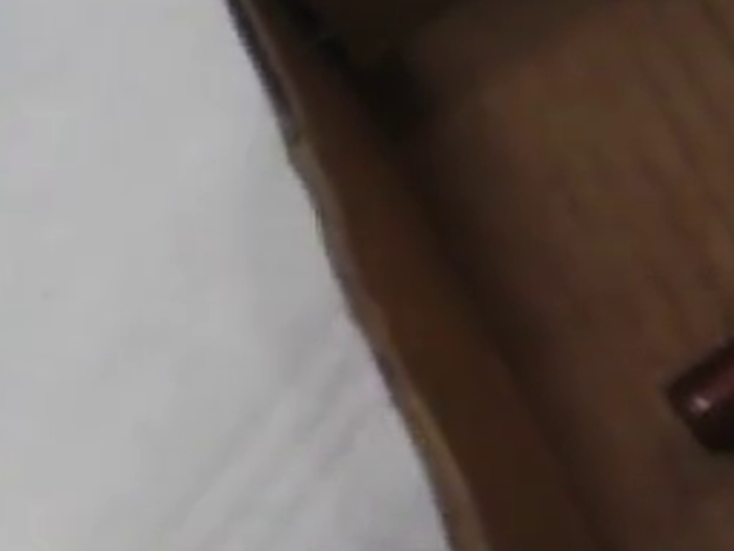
Estimate depth: the surface at (672,509). 148 millimeters.
What's the as-the-crow-flies distance from the surface at (285,121) to the surface at (672,509)? 57 millimeters.
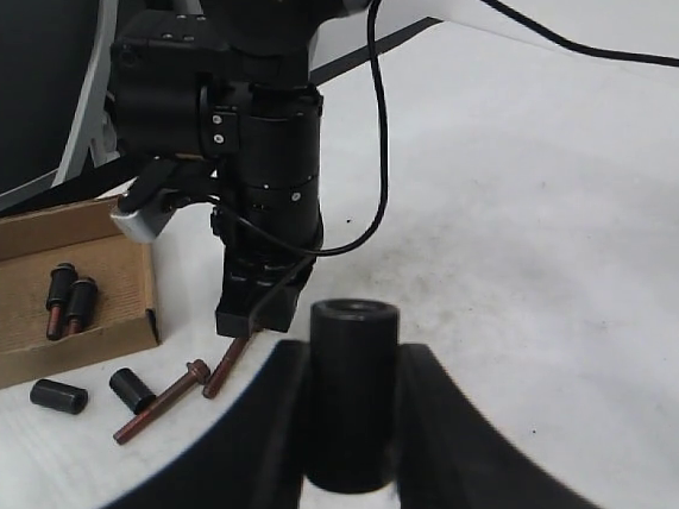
Estimate depth: the upright black sleeve at (354,425). 109 millimeters.
What's the as-the-crow-flies distance from the surface at (544,456) to the upright black sleeve at (354,425)? 317 millimeters.
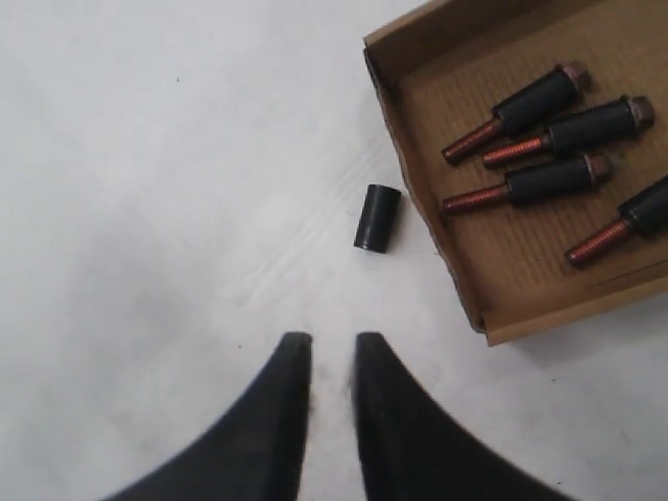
Estimate depth: the sleeve at (377,217). 260 millimeters.
What's the as-the-crow-flies distance from the surface at (603,263) to the sleeve at (377,217)? 108 millimeters.
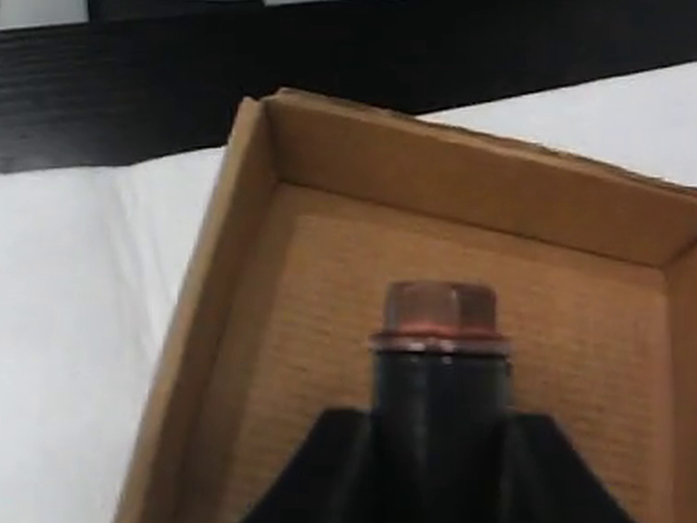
Estimate depth: the surface at (686,501). 251 millimeters.
What's the as-the-crow-flies distance from the cardboard box at (482,172) to the sleeved bolt at (436,357)? 169 millimeters.
